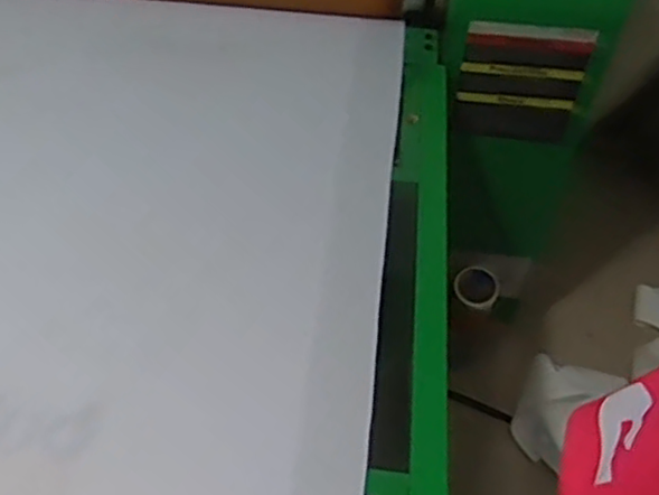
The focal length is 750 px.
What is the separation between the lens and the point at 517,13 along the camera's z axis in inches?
46.67

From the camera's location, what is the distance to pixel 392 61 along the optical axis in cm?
121.1

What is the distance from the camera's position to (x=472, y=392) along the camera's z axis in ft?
5.72

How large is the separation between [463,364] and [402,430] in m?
0.88

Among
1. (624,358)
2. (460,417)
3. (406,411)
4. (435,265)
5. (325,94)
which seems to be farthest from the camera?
(624,358)

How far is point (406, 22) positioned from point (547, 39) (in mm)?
252

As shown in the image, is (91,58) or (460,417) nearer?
(91,58)

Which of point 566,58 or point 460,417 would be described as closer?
point 566,58

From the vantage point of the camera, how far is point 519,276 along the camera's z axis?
1.80 meters

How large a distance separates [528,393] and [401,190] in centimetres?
92.2

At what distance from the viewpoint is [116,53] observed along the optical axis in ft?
4.25

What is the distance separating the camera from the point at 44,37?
132.2 cm

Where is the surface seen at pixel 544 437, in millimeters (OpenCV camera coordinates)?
(478, 420, 1715)

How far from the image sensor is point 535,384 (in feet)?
5.93

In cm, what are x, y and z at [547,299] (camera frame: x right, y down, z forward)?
(53.0, 12.5, 185.3)

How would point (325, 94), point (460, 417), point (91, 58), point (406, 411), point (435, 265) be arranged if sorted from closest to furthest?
point (406, 411)
point (435, 265)
point (325, 94)
point (91, 58)
point (460, 417)

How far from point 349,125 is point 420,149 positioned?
119mm

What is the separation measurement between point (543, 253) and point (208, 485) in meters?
1.30

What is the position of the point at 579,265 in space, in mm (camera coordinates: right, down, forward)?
(651, 47, 1987)

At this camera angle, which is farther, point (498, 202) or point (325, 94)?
point (498, 202)

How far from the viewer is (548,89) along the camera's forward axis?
50.95 inches

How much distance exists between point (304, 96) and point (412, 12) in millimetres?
275

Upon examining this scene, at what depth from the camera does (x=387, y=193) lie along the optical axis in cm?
108.2
